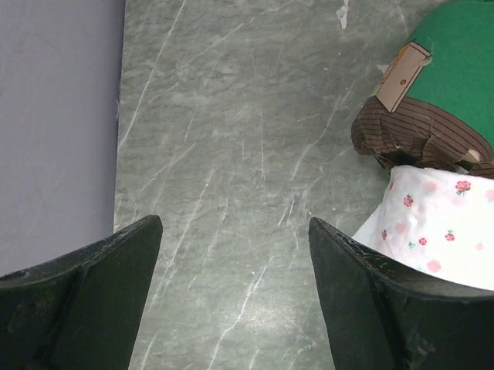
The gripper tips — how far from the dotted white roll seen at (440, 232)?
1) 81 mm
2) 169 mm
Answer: 2
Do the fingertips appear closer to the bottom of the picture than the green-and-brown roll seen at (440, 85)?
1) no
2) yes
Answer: 2
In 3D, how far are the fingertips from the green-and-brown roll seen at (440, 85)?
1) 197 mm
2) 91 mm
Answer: 1
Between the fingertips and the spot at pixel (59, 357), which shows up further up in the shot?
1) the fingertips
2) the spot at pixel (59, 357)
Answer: 1
